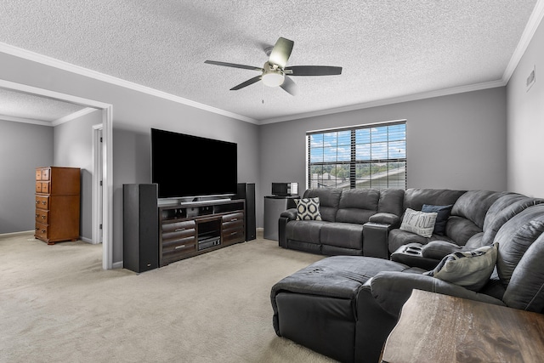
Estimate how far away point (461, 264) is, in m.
1.286
